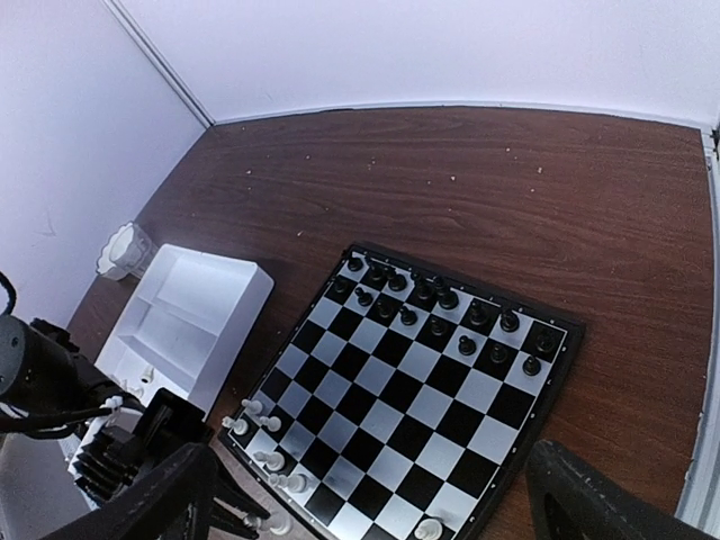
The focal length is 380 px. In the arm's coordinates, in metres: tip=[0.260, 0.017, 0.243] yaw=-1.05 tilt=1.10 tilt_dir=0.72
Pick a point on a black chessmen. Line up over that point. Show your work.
Black chessmen: pixel (509, 320)
Spot straight below the gripper: (476, 493)
Error right in the image ~ 0.048 m
Error up in the image ~ 0.143 m
Image right, in the arm's axes = (cos(yaw), sin(yaw)) = (cos(-1.05), sin(-1.05)) = (0.498, -0.867)
Image up, in the arm's axes = (-sin(yaw), cos(yaw)) = (0.867, 0.498)
Move = error right * image right + error up * image up = 0.048 * (0.498, -0.867) + 0.143 * (0.867, 0.498) = (0.148, 0.030) m
New position = tip + move = (0.260, 0.017) + (0.148, 0.030) = (0.408, 0.047) m
Length of the move = sqrt(0.148**2 + 0.030**2) = 0.151 m
Lined up already (within 0.02 m)? 0.151 >= 0.02, so no
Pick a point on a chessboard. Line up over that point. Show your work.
Chessboard: pixel (394, 416)
Spot straight below the gripper: (476, 493)
Error right in the image ~ -0.065 m
Error up in the image ~ 0.077 m
Image right, in the arm's axes = (cos(yaw), sin(yaw)) = (cos(-1.05), sin(-1.05)) = (0.498, -0.867)
Image up, in the arm's axes = (-sin(yaw), cos(yaw)) = (0.867, 0.498)
Move = error right * image right + error up * image up = -0.065 * (0.498, -0.867) + 0.077 * (0.867, 0.498) = (0.034, 0.095) m
New position = tip + move = (0.260, 0.017) + (0.034, 0.095) = (0.294, 0.112) m
Length of the move = sqrt(0.034**2 + 0.095**2) = 0.101 m
Lined up already (within 0.02 m)? 0.101 >= 0.02, so no
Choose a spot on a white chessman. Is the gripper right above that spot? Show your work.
White chessman: pixel (273, 460)
Spot straight below the gripper: (476, 493)
Error right in the image ~ -0.188 m
Error up in the image ~ 0.040 m
Image right, in the arm's axes = (cos(yaw), sin(yaw)) = (cos(-1.05), sin(-1.05)) = (0.498, -0.867)
Image up, in the arm's axes = (-sin(yaw), cos(yaw)) = (0.867, 0.498)
Move = error right * image right + error up * image up = -0.188 * (0.498, -0.867) + 0.040 * (0.867, 0.498) = (-0.059, 0.183) m
New position = tip + move = (0.260, 0.017) + (-0.059, 0.183) = (0.201, 0.200) m
Length of the move = sqrt((-0.059)**2 + 0.183**2) = 0.192 m
Lined up (within 0.02 m)? 0.192 >= 0.02, so no
